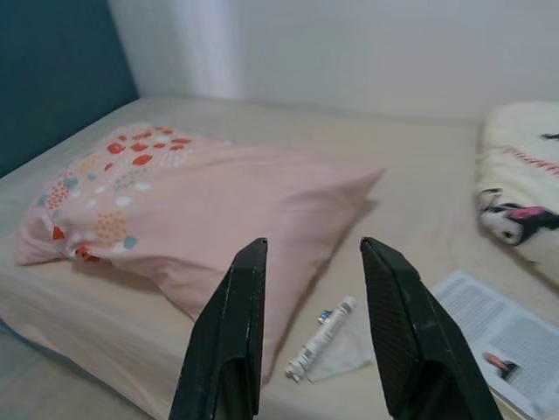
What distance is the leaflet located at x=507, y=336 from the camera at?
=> Its depth is about 18.2 in.
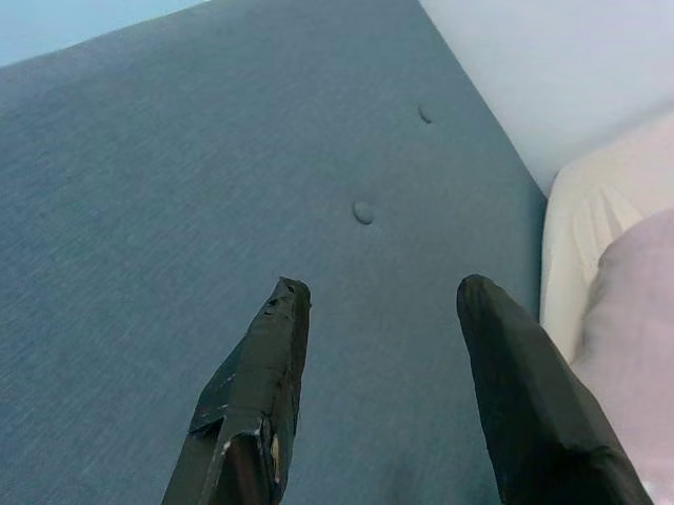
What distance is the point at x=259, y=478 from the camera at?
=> Its depth is about 2.5 in.
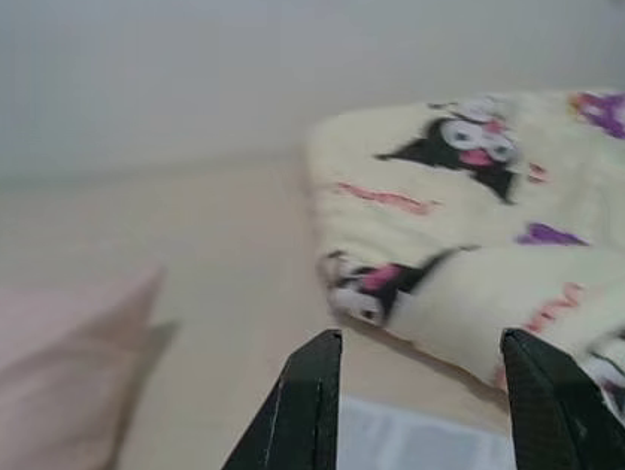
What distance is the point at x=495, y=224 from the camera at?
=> Its depth is about 30.9 in.
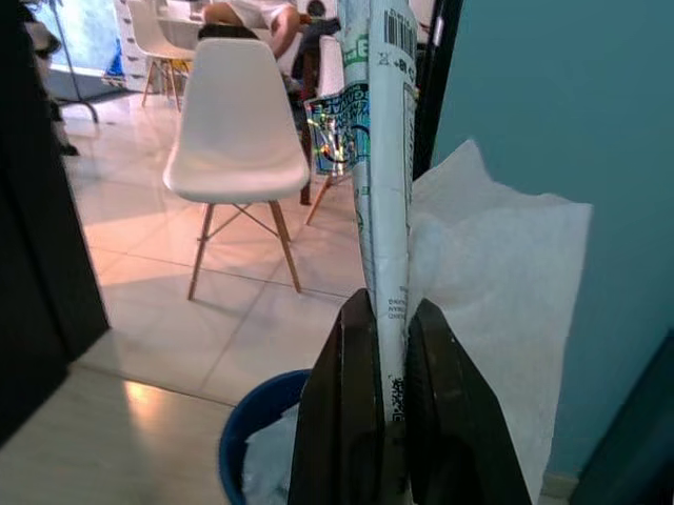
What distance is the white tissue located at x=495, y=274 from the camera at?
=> Its depth is about 4.9 in.
